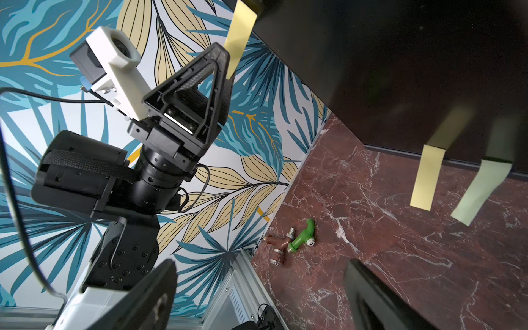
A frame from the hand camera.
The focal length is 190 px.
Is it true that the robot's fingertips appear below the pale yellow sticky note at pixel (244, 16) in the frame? Yes.
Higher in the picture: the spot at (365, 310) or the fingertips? The fingertips.
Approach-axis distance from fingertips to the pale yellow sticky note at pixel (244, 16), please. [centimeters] 13.4 centimeters.
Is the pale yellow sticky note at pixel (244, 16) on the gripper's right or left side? Left.
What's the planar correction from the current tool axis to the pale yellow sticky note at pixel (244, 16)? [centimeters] Left: 1.4 centimeters, up: 12.2 centimeters.
